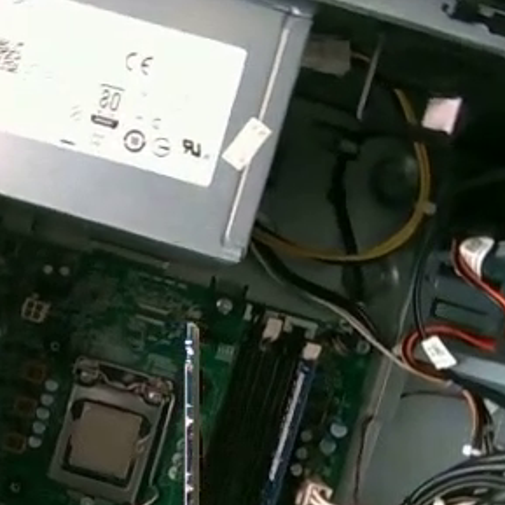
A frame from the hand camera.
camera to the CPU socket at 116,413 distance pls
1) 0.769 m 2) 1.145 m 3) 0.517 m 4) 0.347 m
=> 4
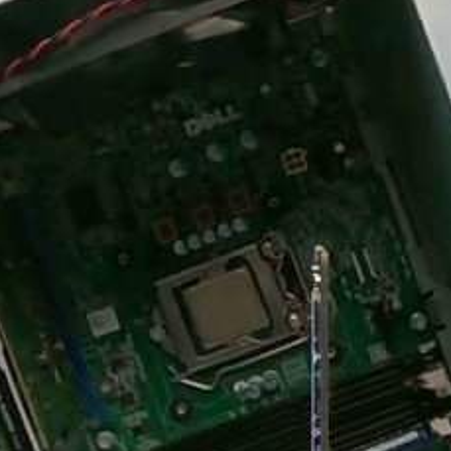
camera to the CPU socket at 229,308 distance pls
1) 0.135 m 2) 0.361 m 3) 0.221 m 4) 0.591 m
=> 2
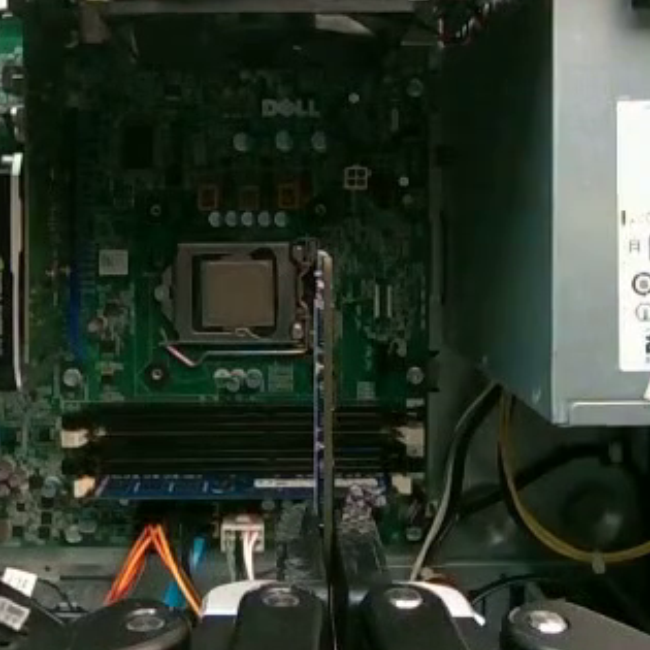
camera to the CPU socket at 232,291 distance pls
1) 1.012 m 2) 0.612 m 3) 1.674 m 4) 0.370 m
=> 4
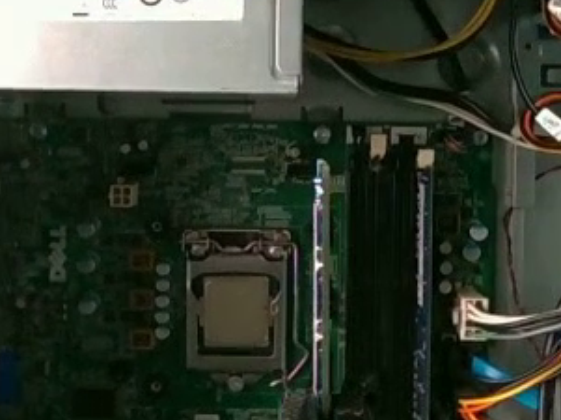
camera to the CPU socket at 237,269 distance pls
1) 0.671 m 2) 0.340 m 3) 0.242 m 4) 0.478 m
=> 2
